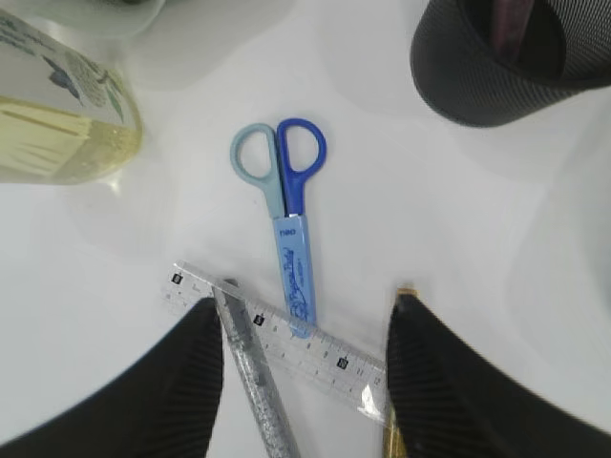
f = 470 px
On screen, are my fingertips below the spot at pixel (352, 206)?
Yes.
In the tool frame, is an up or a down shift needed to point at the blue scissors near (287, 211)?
You'd move down.
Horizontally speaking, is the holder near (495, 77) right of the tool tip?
Yes
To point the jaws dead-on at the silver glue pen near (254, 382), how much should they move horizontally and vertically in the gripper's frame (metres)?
Shift 0.025m left and 0.120m down.
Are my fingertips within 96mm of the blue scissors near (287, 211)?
No
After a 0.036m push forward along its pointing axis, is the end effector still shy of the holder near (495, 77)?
Yes
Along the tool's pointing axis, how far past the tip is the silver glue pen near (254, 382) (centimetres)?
9.8cm.
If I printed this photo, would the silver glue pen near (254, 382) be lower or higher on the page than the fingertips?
The silver glue pen near (254, 382) is lower in the photo.
